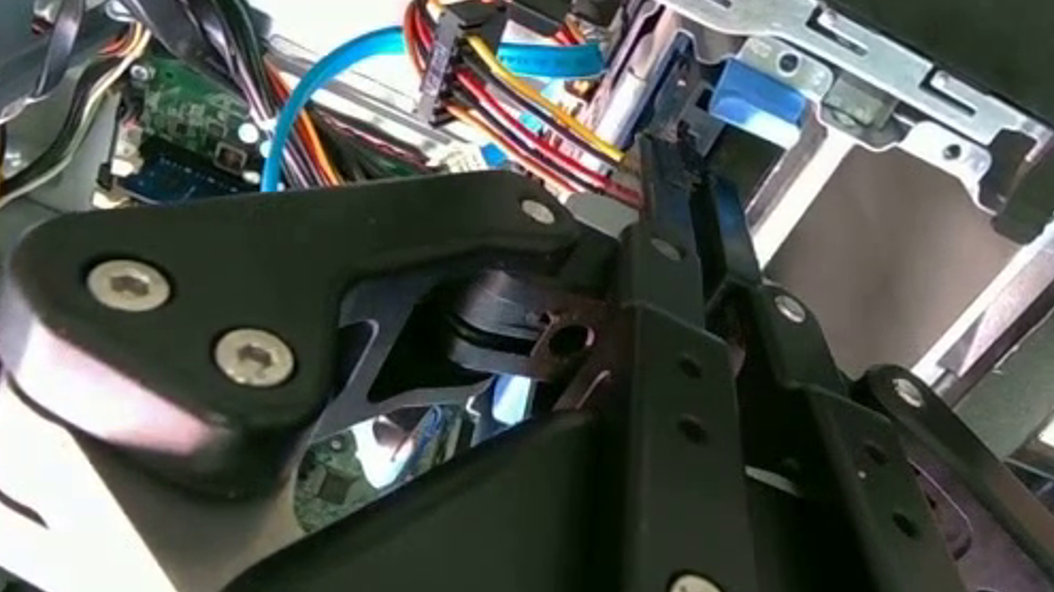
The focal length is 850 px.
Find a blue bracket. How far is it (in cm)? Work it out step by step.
Location: (756, 101)
Edge pixels: (713, 83), (801, 121)
Size in pixels = √((801 - 713)² + (121 - 83)²) = 96 px
Physical size ≈ 1.7 cm
Depth = focal length × physical size / size in pixels = 850 × 1.7 / 96 = 15.1 cm
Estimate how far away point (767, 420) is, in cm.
10.6
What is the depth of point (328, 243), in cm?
8.7
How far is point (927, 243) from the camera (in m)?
0.226
